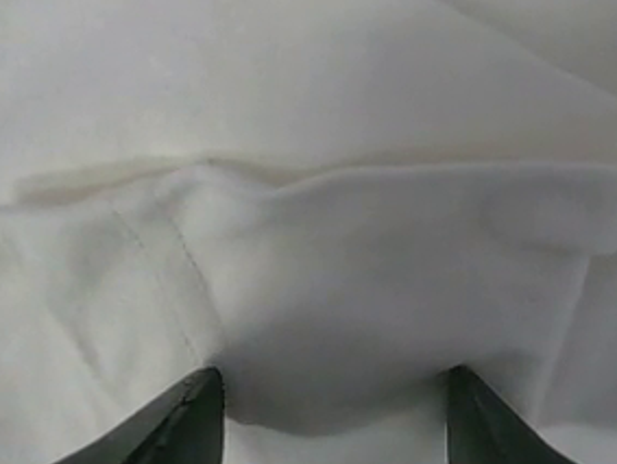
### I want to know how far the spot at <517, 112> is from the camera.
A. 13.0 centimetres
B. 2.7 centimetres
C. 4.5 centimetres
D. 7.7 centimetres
A

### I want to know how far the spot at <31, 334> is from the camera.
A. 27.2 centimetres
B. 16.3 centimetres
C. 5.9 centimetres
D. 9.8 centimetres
B

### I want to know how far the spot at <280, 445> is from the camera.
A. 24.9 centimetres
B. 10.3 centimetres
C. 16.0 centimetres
C

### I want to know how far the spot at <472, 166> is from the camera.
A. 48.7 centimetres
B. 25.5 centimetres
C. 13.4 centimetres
C

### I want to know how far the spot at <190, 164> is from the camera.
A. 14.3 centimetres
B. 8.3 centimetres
A

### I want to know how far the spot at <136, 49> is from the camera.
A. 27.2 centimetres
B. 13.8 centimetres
B

